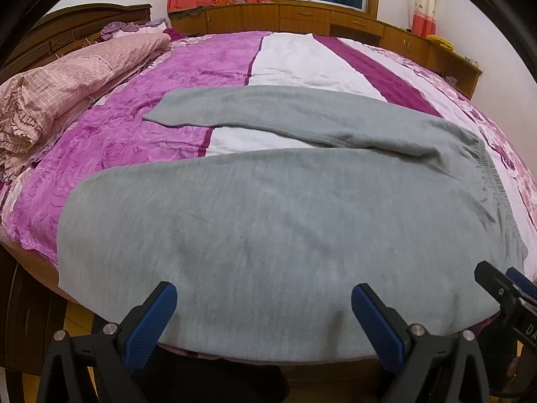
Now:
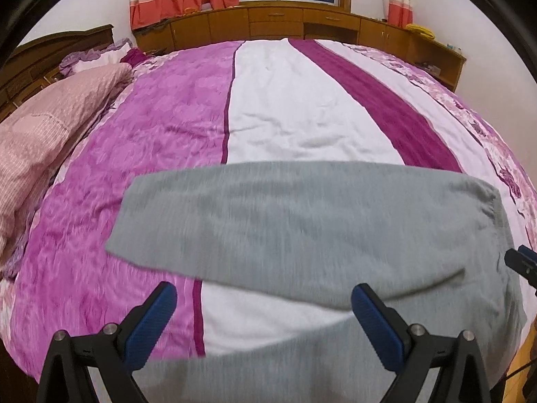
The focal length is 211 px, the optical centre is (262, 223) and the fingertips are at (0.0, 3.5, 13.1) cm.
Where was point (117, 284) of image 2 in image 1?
[146, 132]
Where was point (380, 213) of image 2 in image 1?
[361, 116]
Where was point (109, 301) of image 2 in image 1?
[135, 140]
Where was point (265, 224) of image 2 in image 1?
[270, 104]
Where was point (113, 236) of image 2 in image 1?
[150, 113]
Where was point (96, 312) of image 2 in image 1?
[119, 149]
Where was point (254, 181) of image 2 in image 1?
[266, 91]
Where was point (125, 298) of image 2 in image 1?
[150, 136]
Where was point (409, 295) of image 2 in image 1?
[386, 152]
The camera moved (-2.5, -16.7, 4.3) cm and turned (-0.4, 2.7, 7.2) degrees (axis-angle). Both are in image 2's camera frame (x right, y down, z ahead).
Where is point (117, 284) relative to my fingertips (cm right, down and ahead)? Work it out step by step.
In image 1: (146, 132)
Lens distortion: too large to triangulate
Estimated depth ~ 17.7 cm
Right of the camera ~ -15.3 cm
Down from the camera ~ 6.4 cm
From the fingertips = (right, down, depth) - fingertips = (-15.3, 6.4, 17.7) - (0.0, 3.5, 13.1) = (-15.3, 2.9, 4.6) cm
Would closing now pinch that exact spot? no
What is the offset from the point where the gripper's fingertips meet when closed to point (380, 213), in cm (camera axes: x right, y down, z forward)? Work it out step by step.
In image 1: (361, 116)
Lens distortion: too large to triangulate
Estimated depth ~ 22.3 cm
Right of the camera ~ 14.0 cm
Down from the camera ~ -1.2 cm
From the fingertips = (right, down, depth) - fingertips = (14.0, -1.2, 22.3) - (0.0, 3.5, 13.1) = (14.0, -4.7, 9.2) cm
Would closing now pinch that exact spot? no
